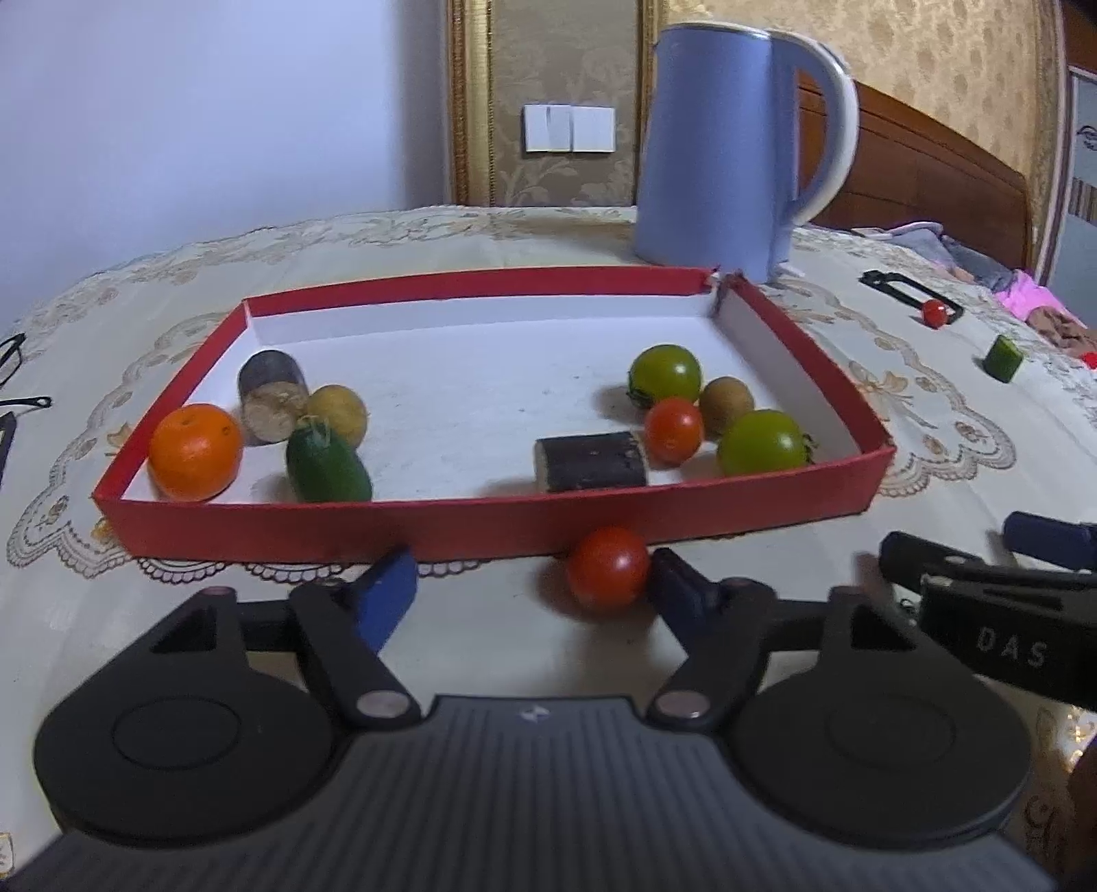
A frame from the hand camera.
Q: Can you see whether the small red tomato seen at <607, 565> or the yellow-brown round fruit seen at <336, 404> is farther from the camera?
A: the yellow-brown round fruit
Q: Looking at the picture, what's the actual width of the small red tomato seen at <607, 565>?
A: 2.5cm
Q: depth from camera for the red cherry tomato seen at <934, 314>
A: 35.4cm
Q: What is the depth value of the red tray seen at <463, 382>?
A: 25.6cm
